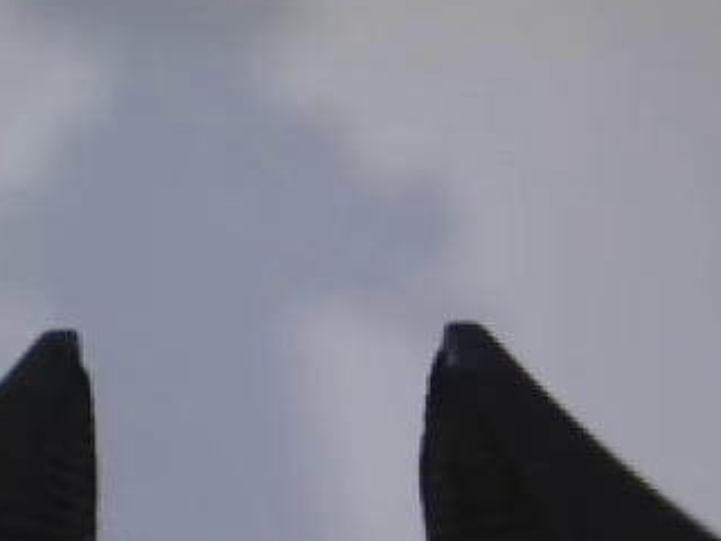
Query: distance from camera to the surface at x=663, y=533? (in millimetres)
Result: 85 mm
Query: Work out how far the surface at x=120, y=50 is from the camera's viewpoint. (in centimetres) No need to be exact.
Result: 37 cm
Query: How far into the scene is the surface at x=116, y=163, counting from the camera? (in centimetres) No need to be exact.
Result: 37 cm
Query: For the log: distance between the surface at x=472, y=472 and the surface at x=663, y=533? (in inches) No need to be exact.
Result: 1 in
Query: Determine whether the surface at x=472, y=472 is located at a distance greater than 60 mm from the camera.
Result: yep
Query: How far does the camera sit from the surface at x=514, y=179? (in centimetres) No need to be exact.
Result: 40 cm
